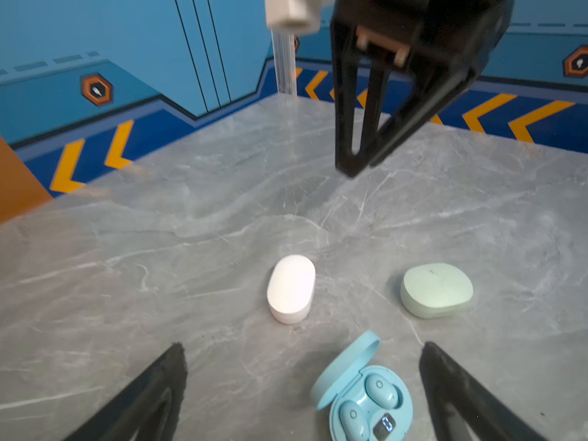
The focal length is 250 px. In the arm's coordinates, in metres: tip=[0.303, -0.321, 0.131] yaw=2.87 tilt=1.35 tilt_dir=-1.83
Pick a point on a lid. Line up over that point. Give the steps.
Lid: at (350, 362)
Spot straight below the gripper: (308, 436)
Gap right in the image ≈ 0.028 m
Gap up in the image ≈ 0.025 m
Image right, in the arm's axes = (cos(yaw), sin(yaw)) = (cos(2.87), sin(2.87)) = (-0.963, 0.268)
Image up, in the arm's axes = (-sin(yaw), cos(yaw)) = (-0.268, -0.963)
Move = gap right × image right + gap up × image up = 0.028 × (-0.963, 0.268) + 0.025 × (-0.268, -0.963) = (-0.034, -0.017) m
Target = tip + move = (0.303, -0.321) + (-0.034, -0.017) = (0.269, -0.338) m
Length of the move = √((-0.034)² + (-0.017)²) = 0.038 m
Lined up to begin with (within 0.02 m)? 0.038 ≥ 0.02, so no
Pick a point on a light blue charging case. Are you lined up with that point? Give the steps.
Light blue charging case: at (338, 386)
Spot straight below the gripper: (308, 436)
Gap right in the image ≈ 0.021 m
Gap up in the image ≈ 0.018 m
Image right, in the arm's axes = (cos(yaw), sin(yaw)) = (cos(2.87), sin(2.87)) = (-0.963, 0.268)
Image up, in the arm's axes = (-sin(yaw), cos(yaw)) = (-0.268, -0.963)
Move = gap right × image right + gap up × image up = 0.021 × (-0.963, 0.268) + 0.018 × (-0.268, -0.963) = (-0.025, -0.012) m
Target = tip + move = (0.303, -0.321) + (-0.025, -0.012) = (0.278, -0.333) m
Length of the move = √((-0.025)² + (-0.012)²) = 0.028 m
Lined up (within 0.02 m)? 0.028 ≥ 0.02, so no
